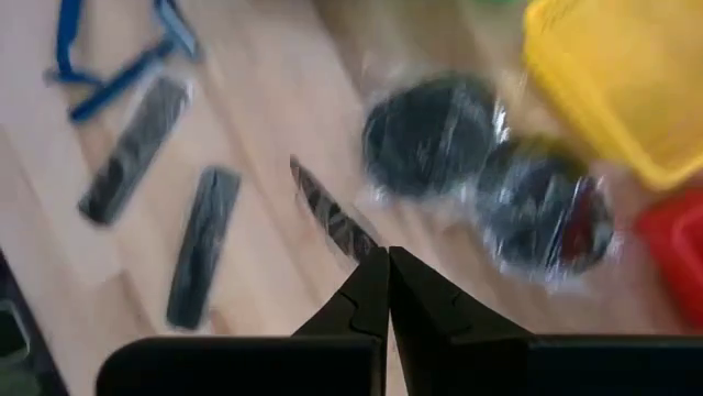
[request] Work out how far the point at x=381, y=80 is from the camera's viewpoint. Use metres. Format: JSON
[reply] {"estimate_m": 0.242}
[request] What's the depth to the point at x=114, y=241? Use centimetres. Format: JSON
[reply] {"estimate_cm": 27.6}
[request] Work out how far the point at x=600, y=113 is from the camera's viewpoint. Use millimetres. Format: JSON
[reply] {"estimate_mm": 175}
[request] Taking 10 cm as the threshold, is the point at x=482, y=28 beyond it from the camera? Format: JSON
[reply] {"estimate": true}
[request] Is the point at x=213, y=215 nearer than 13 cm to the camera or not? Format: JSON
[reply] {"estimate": false}
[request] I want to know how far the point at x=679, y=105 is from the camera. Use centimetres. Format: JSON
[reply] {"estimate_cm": 21.5}
